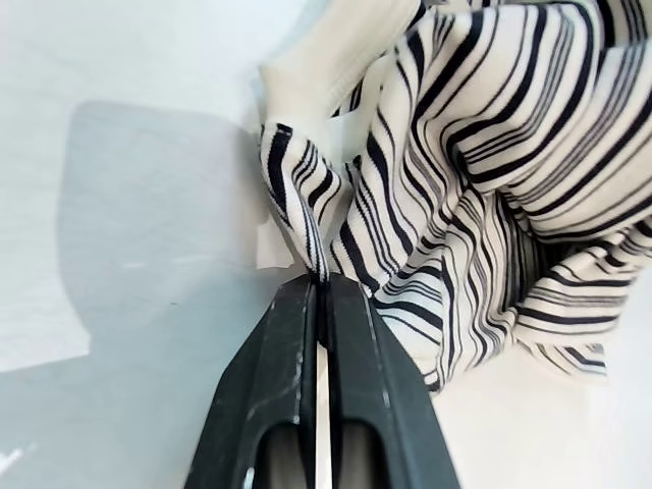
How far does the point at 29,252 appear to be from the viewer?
0.072 meters

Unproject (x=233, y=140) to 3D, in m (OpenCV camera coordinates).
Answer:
(-0.028, -0.038, 0.097)

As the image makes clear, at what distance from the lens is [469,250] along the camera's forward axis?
0.420 feet

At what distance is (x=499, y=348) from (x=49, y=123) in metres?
0.182

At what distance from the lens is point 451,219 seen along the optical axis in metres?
0.128

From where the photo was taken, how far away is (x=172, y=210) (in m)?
0.089

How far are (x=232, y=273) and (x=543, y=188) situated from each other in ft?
0.396

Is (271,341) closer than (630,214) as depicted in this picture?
Yes

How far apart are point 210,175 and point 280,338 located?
2.23 inches

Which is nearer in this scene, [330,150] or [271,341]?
[271,341]

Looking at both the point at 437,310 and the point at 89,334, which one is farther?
the point at 437,310

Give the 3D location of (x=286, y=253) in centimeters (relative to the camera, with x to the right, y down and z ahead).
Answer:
(-1.3, -0.3, 10.5)

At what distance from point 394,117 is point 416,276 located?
56mm

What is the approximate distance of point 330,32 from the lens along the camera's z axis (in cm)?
10.4

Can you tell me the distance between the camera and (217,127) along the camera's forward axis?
0.311ft

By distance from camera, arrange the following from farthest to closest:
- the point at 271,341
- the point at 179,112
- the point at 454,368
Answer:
the point at 454,368
the point at 179,112
the point at 271,341

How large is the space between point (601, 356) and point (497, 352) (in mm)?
67

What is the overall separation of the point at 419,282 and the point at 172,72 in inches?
4.09

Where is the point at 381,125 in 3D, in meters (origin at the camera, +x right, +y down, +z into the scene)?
(0.019, -0.045, 0.102)

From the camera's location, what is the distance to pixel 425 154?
11.6 centimetres

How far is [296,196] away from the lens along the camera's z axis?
93 millimetres

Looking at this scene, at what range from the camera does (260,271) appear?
0.332 feet

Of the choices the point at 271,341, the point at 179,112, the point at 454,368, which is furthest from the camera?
the point at 454,368
